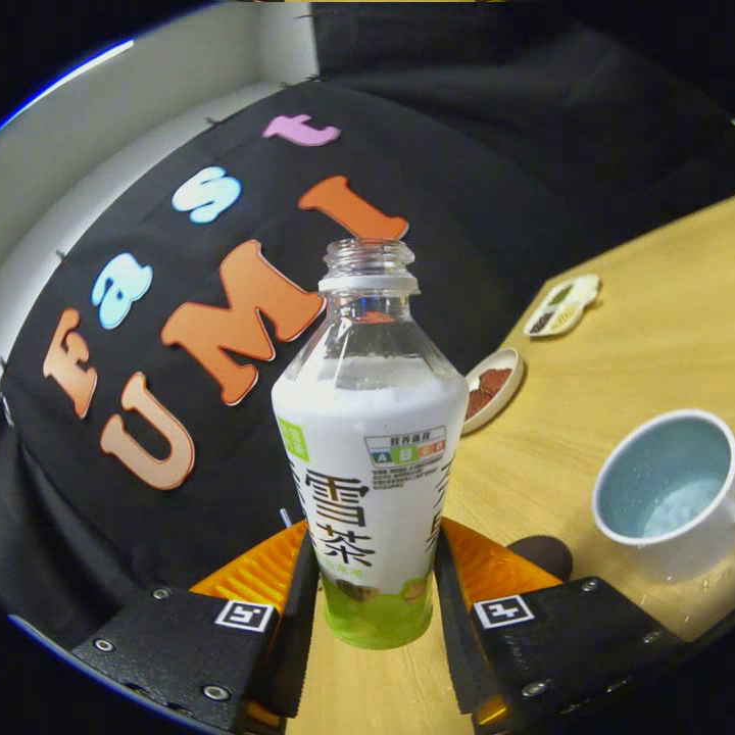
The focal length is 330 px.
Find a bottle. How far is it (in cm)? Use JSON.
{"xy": [369, 391], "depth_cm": 8.2}
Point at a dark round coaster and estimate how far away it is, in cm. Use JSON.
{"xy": [541, 549], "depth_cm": 19.8}
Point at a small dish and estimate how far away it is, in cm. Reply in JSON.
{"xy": [504, 360], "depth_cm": 54.6}
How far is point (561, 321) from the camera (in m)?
0.483
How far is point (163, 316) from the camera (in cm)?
68.5
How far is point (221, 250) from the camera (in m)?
0.698
